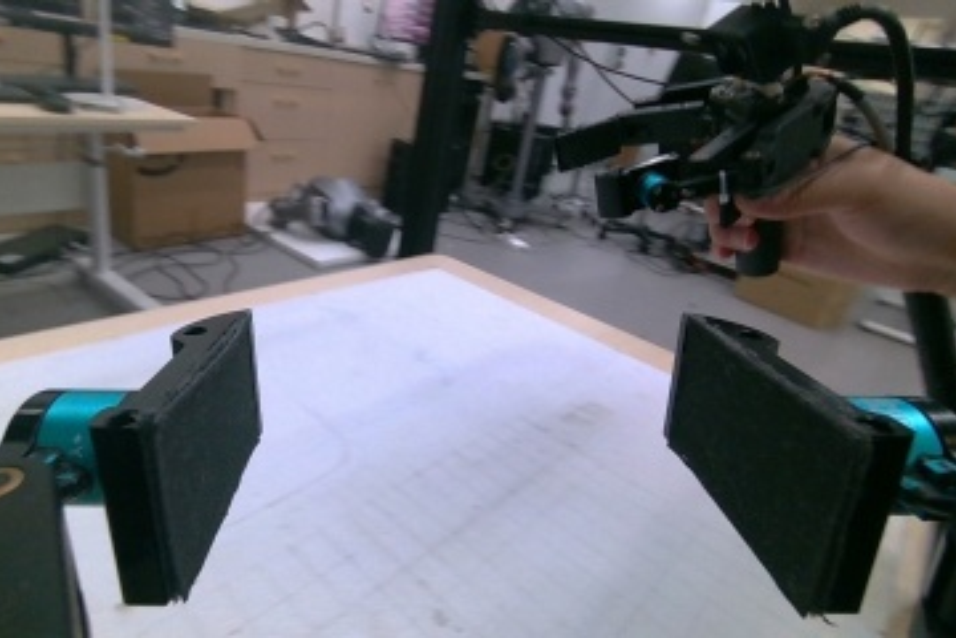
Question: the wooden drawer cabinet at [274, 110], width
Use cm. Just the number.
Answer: 23.8

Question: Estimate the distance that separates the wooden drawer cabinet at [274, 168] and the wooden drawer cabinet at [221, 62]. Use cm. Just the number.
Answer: 58.8

